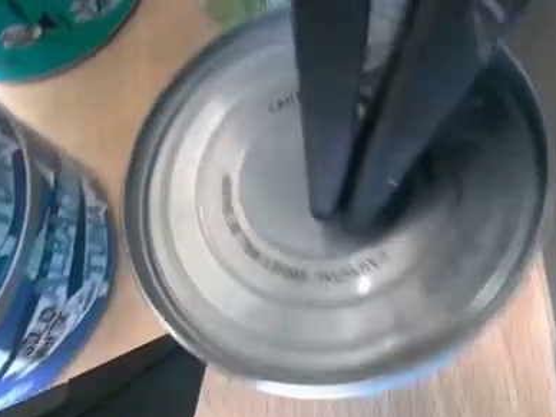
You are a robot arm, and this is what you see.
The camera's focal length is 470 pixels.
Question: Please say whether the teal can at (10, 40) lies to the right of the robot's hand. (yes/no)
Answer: no

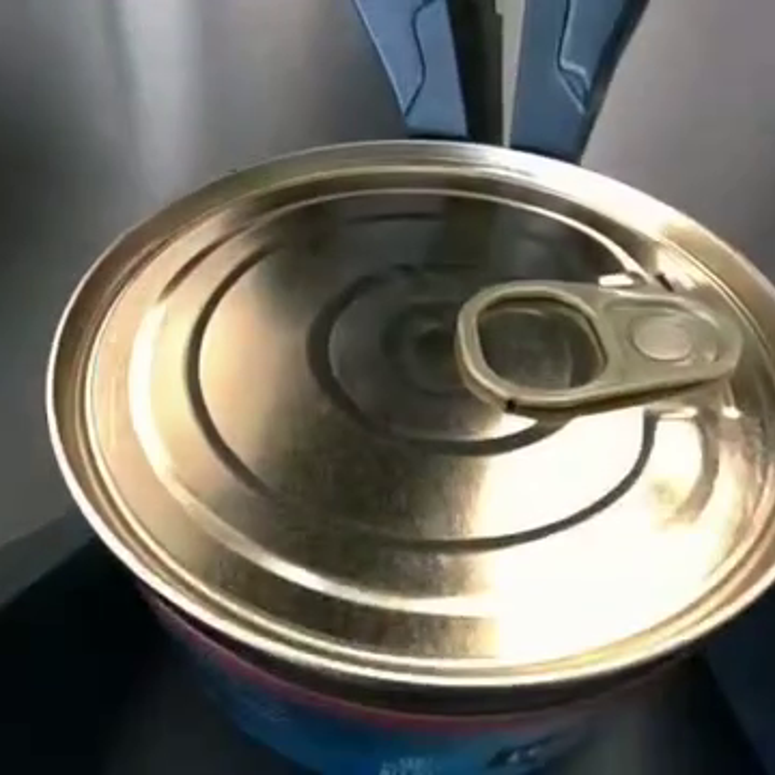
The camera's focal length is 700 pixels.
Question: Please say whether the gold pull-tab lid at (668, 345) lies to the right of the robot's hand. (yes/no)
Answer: yes

